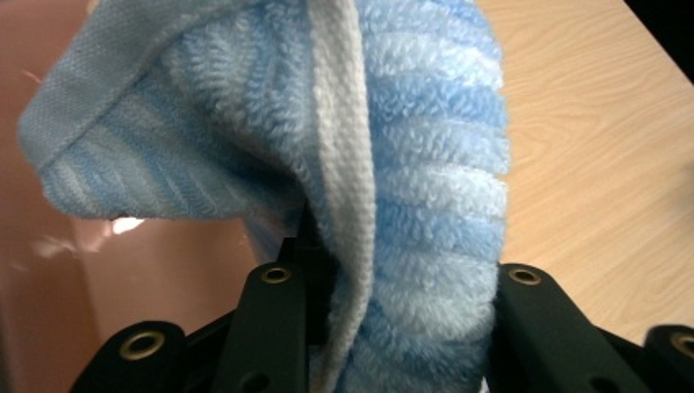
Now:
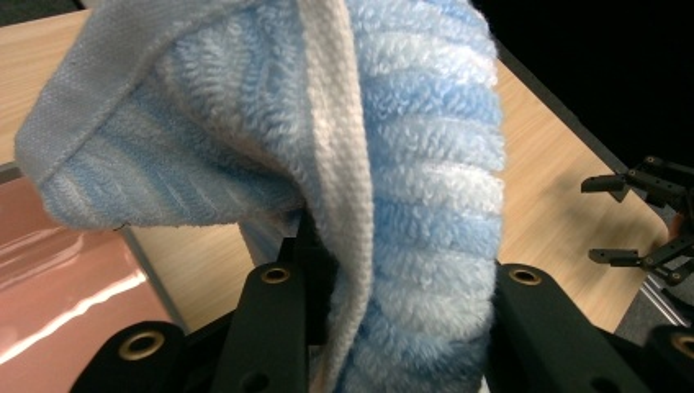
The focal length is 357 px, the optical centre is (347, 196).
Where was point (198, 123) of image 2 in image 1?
moved
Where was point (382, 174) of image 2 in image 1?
moved
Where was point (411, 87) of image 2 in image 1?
moved
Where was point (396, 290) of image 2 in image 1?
moved
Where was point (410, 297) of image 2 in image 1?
moved
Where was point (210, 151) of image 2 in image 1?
moved
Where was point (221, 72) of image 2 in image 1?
moved
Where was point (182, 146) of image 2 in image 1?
moved
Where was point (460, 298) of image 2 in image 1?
moved
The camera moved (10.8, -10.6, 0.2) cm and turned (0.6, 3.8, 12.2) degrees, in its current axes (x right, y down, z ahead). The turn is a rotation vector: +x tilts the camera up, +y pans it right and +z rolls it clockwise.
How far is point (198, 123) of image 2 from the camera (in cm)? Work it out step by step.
Match in image 1: it moved, so can't triangulate
Depth ~ 7.8 cm
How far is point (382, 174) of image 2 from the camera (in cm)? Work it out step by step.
Match in image 1: it moved, so can't triangulate
Depth ~ 6.7 cm
